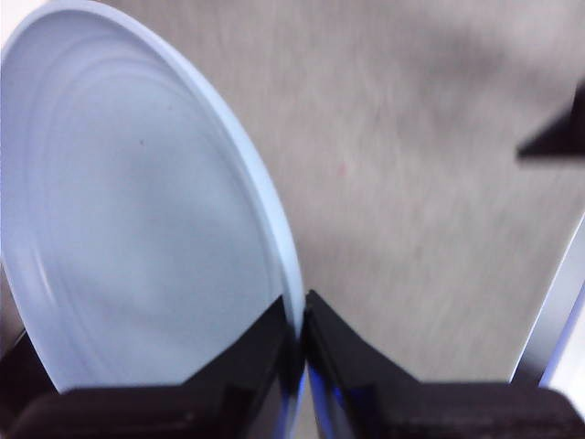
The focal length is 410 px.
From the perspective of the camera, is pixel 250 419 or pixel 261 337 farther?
pixel 261 337

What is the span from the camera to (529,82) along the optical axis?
50.4 centimetres

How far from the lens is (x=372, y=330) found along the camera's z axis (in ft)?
1.430

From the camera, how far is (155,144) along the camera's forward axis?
161mm

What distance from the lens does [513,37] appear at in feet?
1.733

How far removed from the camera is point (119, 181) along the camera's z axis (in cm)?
18.0

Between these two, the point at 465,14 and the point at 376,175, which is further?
the point at 465,14

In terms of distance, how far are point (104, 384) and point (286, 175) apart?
0.340 metres

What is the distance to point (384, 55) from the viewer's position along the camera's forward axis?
0.540 metres

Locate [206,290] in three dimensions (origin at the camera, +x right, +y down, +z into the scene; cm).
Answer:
(-3.7, 2.8, 16.7)

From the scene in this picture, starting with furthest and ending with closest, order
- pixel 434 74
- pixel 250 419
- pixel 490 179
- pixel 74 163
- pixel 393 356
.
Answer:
1. pixel 434 74
2. pixel 490 179
3. pixel 393 356
4. pixel 74 163
5. pixel 250 419

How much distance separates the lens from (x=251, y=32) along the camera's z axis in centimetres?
57.5

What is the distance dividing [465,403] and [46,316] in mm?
216

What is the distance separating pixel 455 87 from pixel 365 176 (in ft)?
0.530

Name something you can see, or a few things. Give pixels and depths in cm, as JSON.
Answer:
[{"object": "blue plate", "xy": [138, 229], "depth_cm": 18.3}, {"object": "table", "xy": [410, 183], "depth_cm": 48.2}]

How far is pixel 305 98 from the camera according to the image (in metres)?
0.533

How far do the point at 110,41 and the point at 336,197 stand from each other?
0.356 metres

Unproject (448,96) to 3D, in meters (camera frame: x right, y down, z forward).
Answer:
(0.182, -0.152, 0.511)
